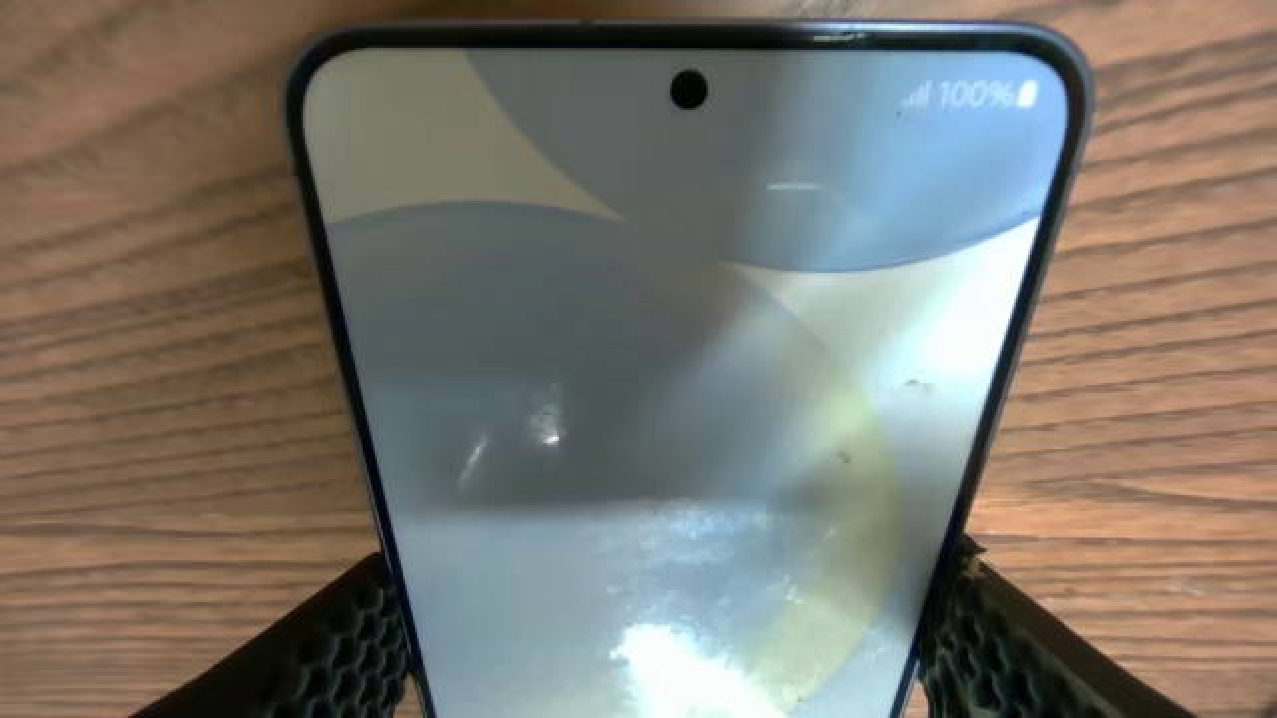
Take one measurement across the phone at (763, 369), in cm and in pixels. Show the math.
Physical size ≈ 7.5 cm
Opposite edges: (342, 369), (1010, 369)
Apparent size = 1010 - 342 = 668 px
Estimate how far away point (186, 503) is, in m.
0.139
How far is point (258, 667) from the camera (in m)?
0.065
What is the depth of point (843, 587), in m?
0.088
